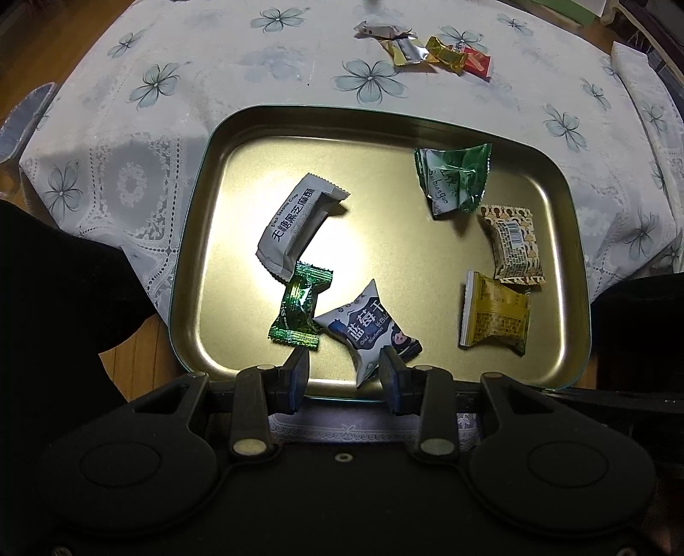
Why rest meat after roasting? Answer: To help it keep its juices.
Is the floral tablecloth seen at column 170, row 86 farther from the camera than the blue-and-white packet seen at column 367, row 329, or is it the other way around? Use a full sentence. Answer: Measured from the camera, the farther of the floral tablecloth seen at column 170, row 86 and the blue-and-white packet seen at column 367, row 329 is the floral tablecloth.
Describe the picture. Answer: A black two-fingered gripper is over a gold-colored tray of small wrapped snacks on a white tablecloth with a flower pattern.
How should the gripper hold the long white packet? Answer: Gently, across its middle.
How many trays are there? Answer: One.
